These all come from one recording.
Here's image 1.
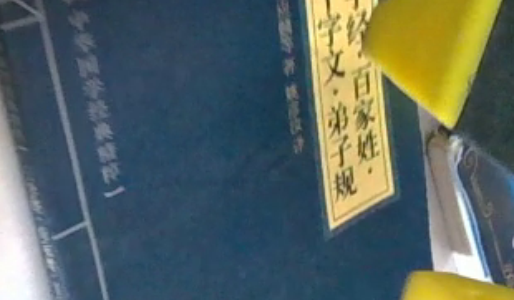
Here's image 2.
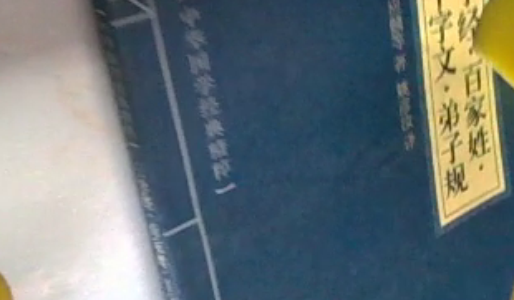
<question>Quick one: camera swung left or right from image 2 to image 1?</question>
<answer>Right</answer>
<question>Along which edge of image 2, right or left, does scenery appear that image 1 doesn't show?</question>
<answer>Left</answer>
